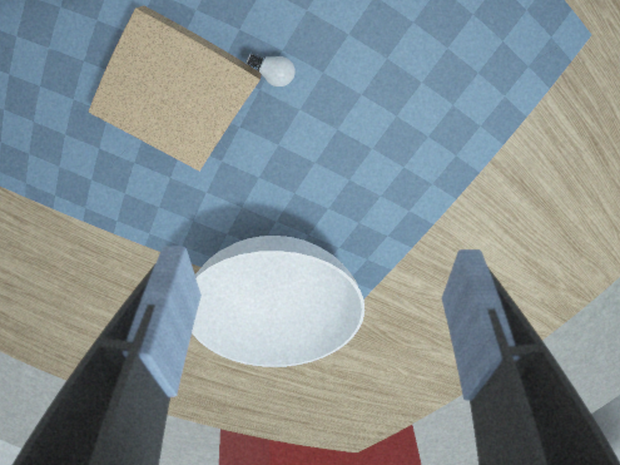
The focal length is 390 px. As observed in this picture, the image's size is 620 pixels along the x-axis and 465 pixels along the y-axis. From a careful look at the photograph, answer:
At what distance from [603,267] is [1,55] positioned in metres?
0.798

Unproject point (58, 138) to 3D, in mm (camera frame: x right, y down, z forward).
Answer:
(-239, -90, 304)

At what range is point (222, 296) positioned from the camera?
42.6 cm

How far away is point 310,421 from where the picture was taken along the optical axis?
2.283 feet

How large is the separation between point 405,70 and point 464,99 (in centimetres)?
6.3

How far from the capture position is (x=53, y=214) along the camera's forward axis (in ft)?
1.170

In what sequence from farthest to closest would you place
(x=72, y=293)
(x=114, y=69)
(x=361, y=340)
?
1. (x=361, y=340)
2. (x=72, y=293)
3. (x=114, y=69)

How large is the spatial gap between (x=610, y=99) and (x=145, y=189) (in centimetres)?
49.2

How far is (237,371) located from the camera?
559 millimetres

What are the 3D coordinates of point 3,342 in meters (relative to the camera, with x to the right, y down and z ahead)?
(-0.536, 0.186, 0.502)

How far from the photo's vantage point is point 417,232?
1.332 feet

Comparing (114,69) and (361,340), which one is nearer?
(114,69)

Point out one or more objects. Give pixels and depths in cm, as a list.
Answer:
- box (172, 88): 27.1 cm
- bulb (273, 69): 26.8 cm
- bowl (276, 302): 45.3 cm

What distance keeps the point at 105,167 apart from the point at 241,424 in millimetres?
572

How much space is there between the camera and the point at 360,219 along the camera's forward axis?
0.390 m

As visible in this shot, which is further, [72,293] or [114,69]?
[72,293]

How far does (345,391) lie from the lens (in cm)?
62.1

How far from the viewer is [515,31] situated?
0.886 feet
